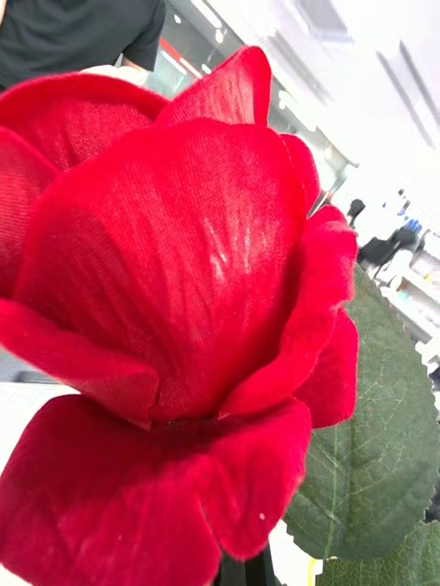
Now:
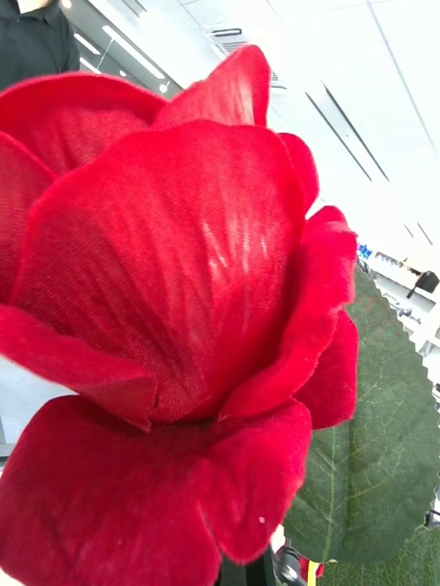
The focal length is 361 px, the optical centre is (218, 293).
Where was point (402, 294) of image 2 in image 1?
out of view
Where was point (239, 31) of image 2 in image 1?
out of view
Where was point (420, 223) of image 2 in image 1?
out of view
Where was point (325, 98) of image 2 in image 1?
[398, 56]
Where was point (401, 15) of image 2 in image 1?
out of view
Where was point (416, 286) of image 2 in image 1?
out of view
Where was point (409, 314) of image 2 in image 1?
out of view
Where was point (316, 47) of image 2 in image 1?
out of view
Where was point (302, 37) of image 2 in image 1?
out of view
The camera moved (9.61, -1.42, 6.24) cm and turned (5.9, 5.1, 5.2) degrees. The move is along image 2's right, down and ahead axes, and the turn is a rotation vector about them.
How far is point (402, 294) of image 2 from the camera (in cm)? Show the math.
Same point in image 1: out of view, so can't triangulate
Estimated depth ≈ 591.8 cm
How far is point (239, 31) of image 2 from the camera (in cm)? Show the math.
Same point in image 1: out of view, so can't triangulate
Estimated depth ≈ 348.7 cm
